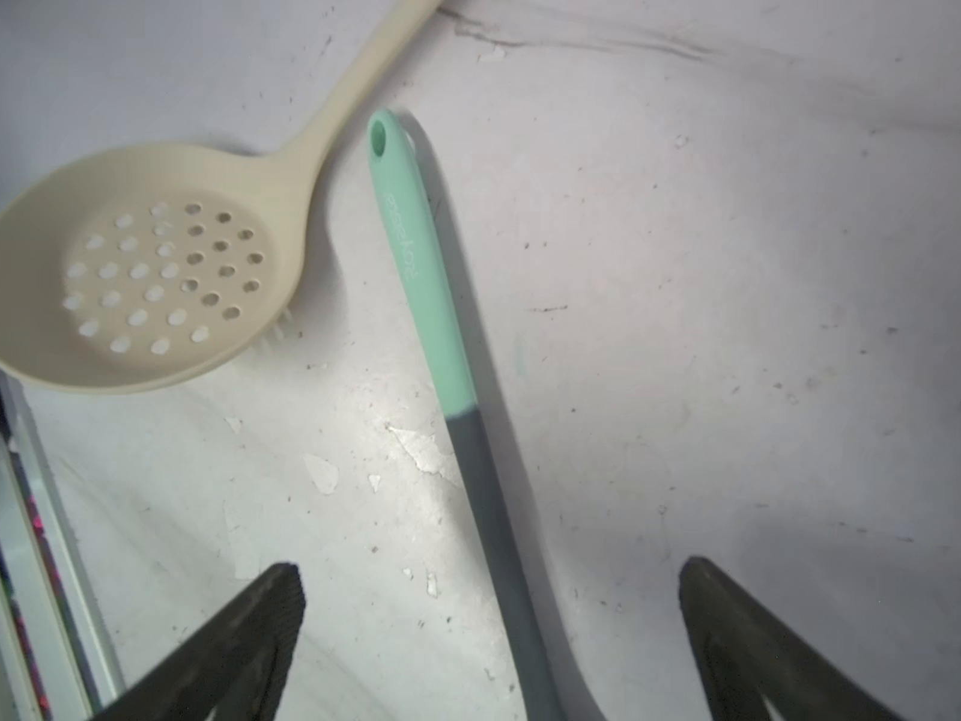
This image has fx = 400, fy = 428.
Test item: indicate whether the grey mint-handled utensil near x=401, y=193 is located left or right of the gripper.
left
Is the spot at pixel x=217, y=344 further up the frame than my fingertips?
yes
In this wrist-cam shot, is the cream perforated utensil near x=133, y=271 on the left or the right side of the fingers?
left
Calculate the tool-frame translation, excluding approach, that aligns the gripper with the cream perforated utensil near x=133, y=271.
13.6 centimeters left / 4.4 centimeters up
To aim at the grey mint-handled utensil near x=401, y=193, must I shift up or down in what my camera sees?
up
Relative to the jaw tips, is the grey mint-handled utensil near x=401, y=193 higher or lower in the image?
higher
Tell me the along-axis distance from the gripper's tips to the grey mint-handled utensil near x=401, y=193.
9.7 centimeters
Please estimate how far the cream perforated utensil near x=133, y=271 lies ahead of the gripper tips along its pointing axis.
8.7 centimeters
